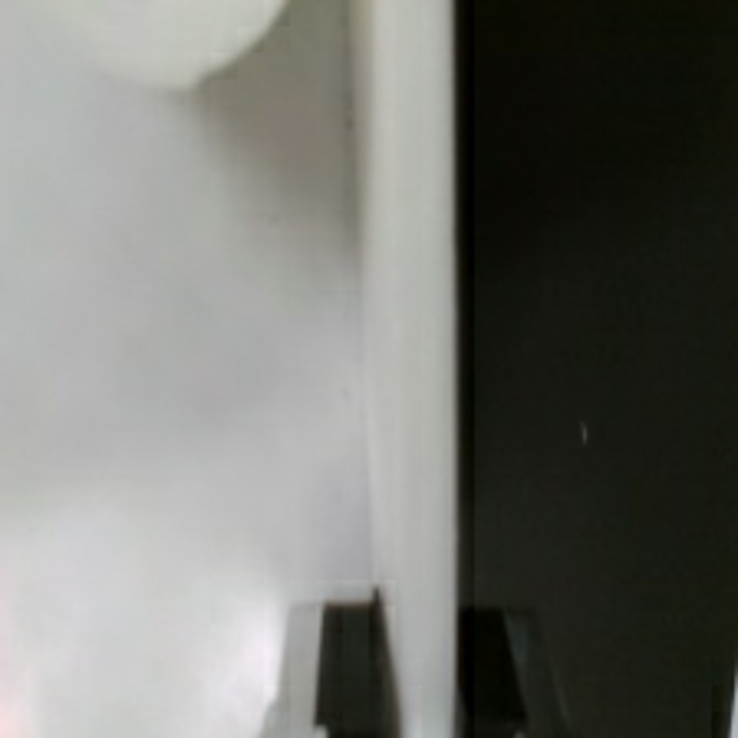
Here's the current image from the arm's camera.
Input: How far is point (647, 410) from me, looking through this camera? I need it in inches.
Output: 4.1 in
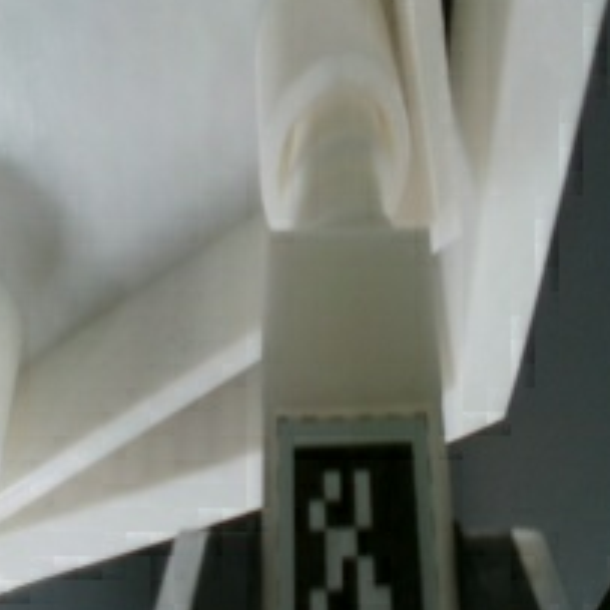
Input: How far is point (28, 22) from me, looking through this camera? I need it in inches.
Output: 4.3 in
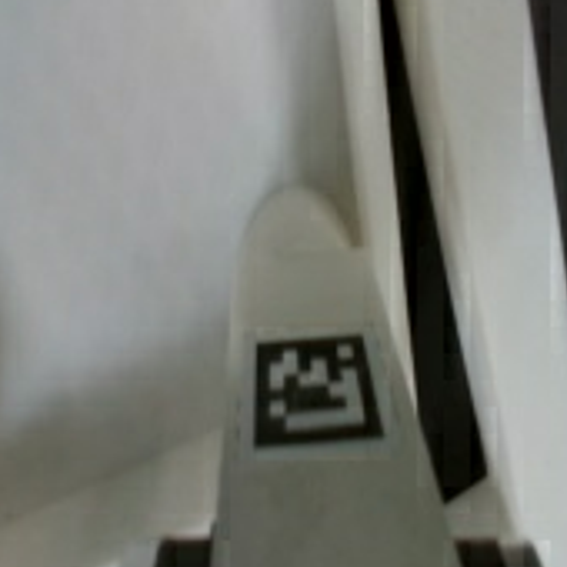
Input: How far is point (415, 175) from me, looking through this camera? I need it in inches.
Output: 5.8 in
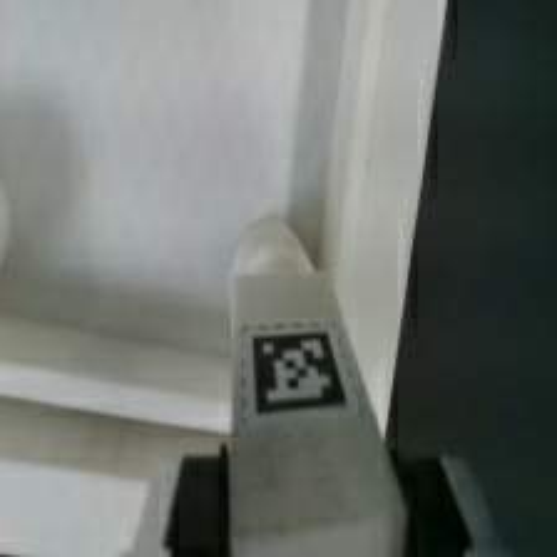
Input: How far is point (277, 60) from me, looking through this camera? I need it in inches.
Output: 6.0 in
